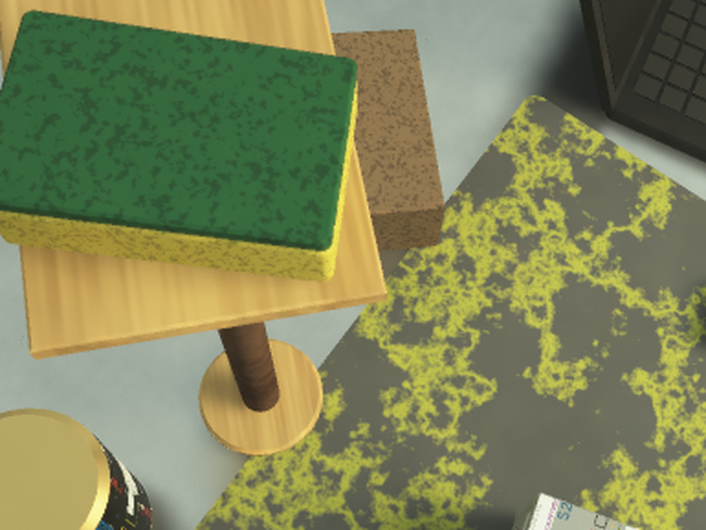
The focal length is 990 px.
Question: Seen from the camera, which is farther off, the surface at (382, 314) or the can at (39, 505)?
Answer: the surface at (382, 314)

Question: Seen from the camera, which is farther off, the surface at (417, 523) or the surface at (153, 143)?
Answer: the surface at (417, 523)

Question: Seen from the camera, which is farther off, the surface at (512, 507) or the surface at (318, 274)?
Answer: the surface at (512, 507)

